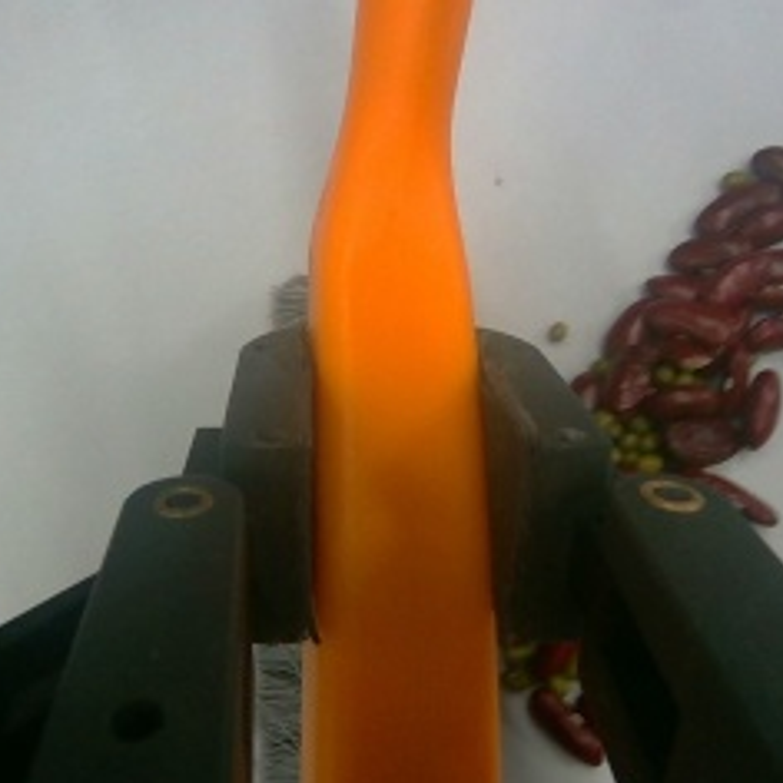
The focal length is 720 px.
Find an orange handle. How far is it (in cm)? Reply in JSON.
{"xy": [403, 661], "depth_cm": 8.3}
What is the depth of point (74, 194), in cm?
18.3
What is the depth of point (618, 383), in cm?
14.2
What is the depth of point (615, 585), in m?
0.071
